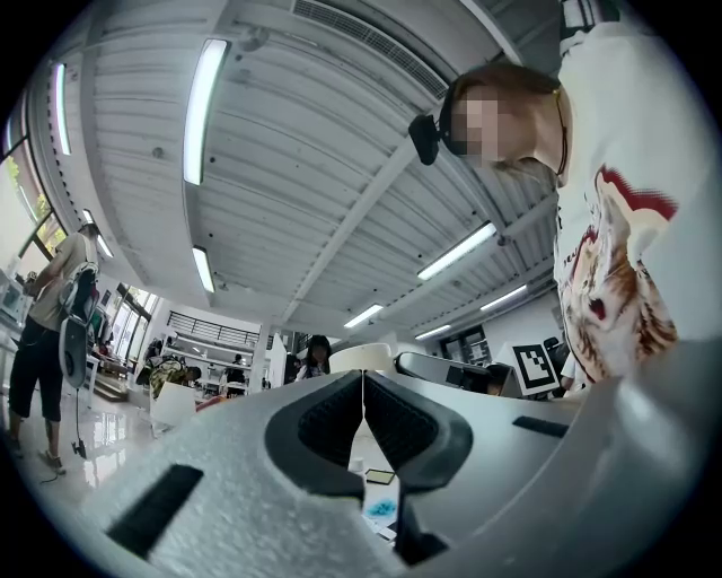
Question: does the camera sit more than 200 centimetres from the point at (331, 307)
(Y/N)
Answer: Y

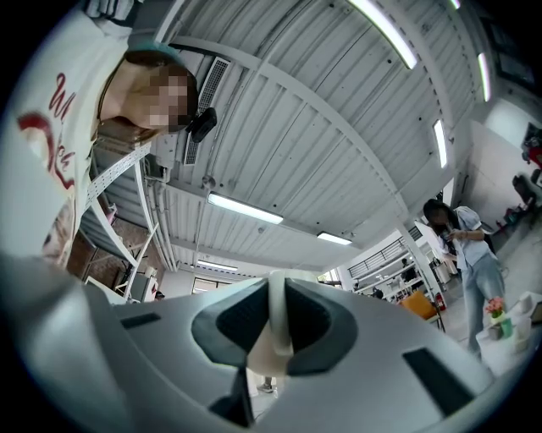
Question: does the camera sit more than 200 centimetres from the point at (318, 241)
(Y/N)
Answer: Y

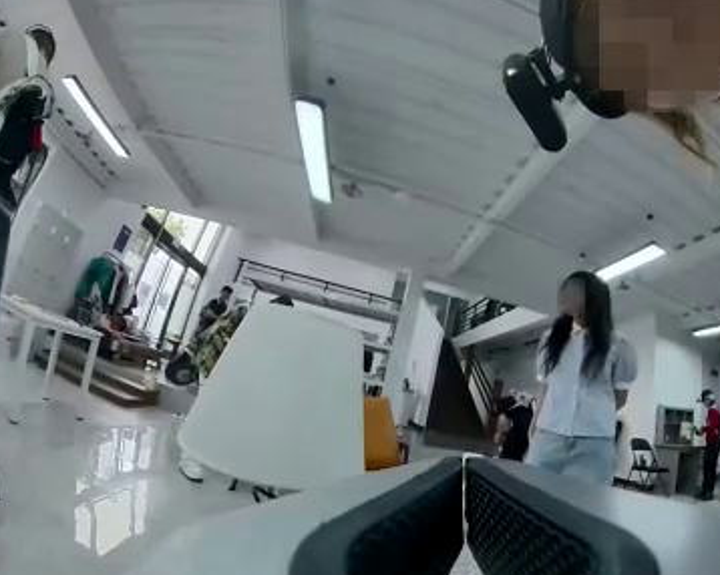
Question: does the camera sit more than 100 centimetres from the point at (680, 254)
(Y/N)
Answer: Y

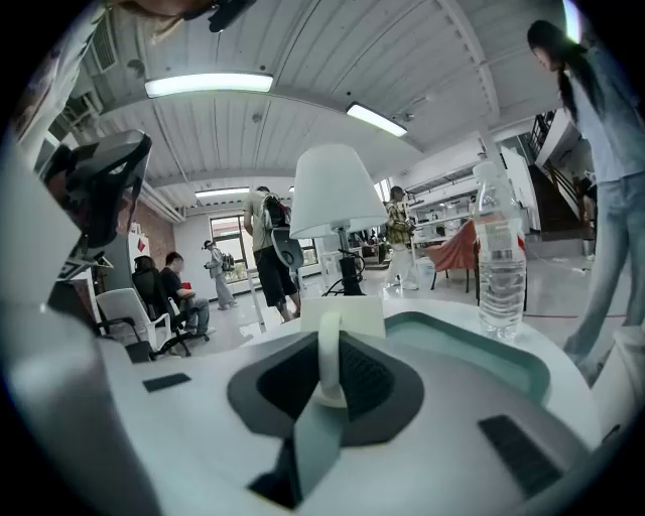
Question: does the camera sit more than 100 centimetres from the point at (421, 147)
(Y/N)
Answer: Y

